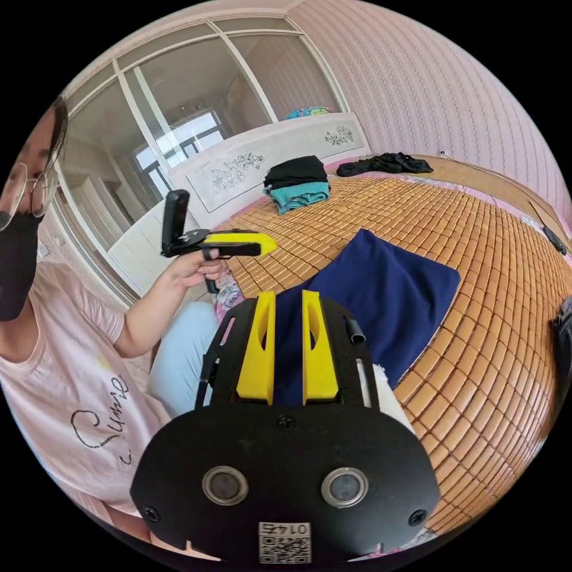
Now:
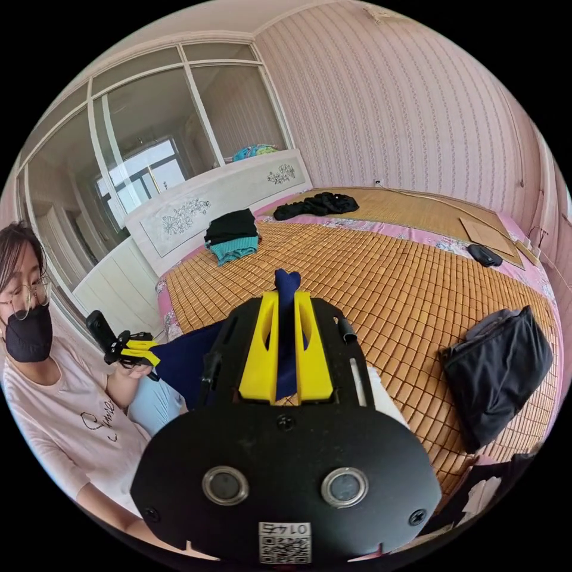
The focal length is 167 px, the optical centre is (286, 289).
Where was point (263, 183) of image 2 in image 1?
[320, 143]
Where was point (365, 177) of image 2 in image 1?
[429, 146]
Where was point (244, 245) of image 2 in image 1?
[313, 190]
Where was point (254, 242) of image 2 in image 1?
[324, 187]
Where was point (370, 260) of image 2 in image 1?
[470, 215]
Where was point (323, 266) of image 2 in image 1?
[421, 213]
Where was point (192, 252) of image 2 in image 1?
[244, 208]
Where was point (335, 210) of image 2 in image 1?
[409, 168]
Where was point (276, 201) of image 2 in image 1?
[335, 162]
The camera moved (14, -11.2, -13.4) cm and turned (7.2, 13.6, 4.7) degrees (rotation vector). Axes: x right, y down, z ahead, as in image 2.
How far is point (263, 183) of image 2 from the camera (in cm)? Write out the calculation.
Same point in image 1: (320, 143)
Lens distortion: too large to triangulate
Depth ~ 145.3 cm
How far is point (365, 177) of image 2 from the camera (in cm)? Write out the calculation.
Same point in image 1: (429, 146)
Lens distortion: too large to triangulate
Depth ~ 137.1 cm
